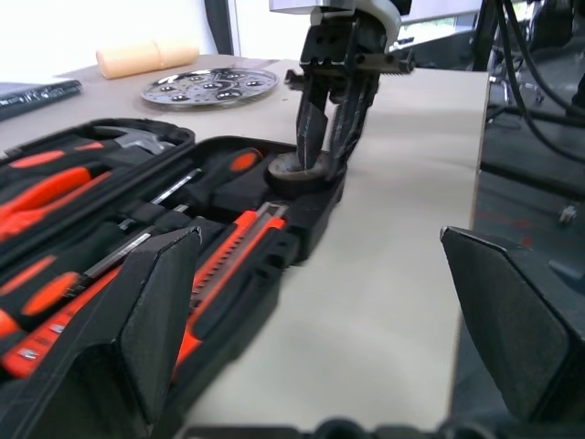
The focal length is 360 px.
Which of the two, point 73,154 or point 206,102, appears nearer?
point 73,154

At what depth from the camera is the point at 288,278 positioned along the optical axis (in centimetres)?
20.3

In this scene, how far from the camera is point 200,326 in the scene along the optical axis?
0.497ft

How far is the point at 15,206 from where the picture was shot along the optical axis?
0.231m

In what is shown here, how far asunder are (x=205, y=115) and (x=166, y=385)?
0.410m

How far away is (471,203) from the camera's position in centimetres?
25.8

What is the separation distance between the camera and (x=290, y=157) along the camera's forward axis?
0.913 ft

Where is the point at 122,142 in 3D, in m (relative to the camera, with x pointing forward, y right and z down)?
(0.326, -0.154, -0.072)

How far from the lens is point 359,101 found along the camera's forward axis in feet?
0.819

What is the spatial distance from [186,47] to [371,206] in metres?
0.608

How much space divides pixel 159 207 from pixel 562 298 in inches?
8.68

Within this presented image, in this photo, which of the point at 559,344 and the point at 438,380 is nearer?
the point at 559,344

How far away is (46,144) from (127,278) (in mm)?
321

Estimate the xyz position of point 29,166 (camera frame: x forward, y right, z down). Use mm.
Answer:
(273, -200, -41)

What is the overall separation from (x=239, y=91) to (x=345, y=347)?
0.431m

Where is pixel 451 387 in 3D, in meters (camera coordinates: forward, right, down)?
(0.145, 0.065, 0.068)

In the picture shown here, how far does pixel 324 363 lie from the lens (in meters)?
0.156

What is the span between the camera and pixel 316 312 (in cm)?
18.1

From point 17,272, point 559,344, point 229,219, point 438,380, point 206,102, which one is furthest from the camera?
point 206,102

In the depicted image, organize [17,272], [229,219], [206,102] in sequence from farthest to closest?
1. [206,102]
2. [229,219]
3. [17,272]

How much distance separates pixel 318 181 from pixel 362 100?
0.065 m

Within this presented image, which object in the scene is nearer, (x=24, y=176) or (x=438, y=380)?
(x=438, y=380)

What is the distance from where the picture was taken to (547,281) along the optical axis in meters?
0.068
